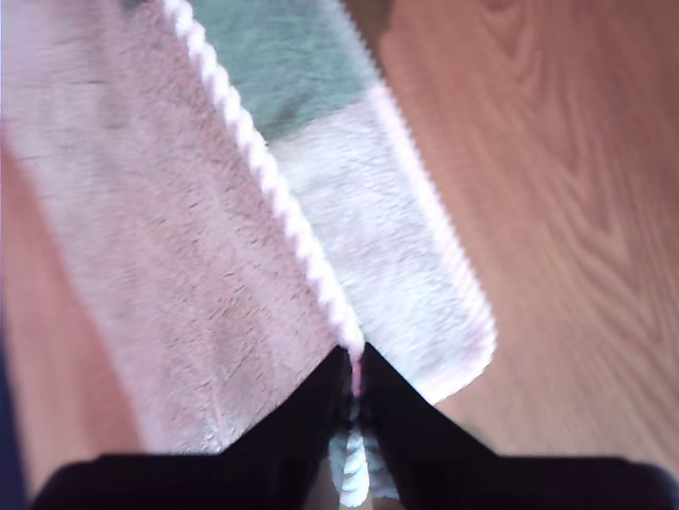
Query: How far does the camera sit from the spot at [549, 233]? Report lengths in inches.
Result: Close to 9.8 inches.
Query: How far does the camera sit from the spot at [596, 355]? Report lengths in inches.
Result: Close to 9.3 inches.
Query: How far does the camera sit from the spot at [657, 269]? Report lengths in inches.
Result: Close to 10.0 inches.
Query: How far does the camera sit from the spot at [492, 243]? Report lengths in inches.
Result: Close to 9.5 inches.
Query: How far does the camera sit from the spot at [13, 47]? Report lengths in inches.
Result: Close to 8.6 inches.
